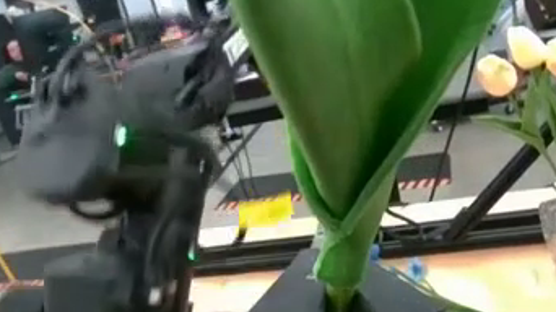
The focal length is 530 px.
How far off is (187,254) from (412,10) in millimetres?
287

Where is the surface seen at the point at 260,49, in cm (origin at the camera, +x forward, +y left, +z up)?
(7.2, 0.2, 1.4)

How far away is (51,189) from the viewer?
288 millimetres

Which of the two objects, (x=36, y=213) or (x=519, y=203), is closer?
(x=519, y=203)

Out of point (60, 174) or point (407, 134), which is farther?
point (60, 174)

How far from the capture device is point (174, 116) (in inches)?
13.36

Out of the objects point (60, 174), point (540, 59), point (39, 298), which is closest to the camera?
point (60, 174)

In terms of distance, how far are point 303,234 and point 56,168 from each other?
69.6cm

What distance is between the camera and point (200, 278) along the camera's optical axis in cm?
91.0

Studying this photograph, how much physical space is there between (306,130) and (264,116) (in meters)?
1.387

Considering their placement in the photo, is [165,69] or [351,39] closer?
[351,39]

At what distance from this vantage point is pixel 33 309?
33.8 centimetres

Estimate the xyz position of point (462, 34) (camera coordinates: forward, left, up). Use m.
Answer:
(0.078, -0.027, 0.018)

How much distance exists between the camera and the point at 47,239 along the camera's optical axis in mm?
3711

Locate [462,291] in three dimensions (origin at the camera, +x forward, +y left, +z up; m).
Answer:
(0.700, -0.250, -0.184)

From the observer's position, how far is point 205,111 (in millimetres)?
360

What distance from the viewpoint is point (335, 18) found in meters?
0.072

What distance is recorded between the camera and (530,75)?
22.16 inches

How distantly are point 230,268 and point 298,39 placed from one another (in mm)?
858

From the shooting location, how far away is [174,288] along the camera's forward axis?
0.328 meters

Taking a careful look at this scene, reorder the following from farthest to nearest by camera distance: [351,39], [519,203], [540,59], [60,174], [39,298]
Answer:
[519,203], [540,59], [39,298], [60,174], [351,39]

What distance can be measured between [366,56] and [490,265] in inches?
29.38

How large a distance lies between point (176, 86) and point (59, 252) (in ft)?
11.471
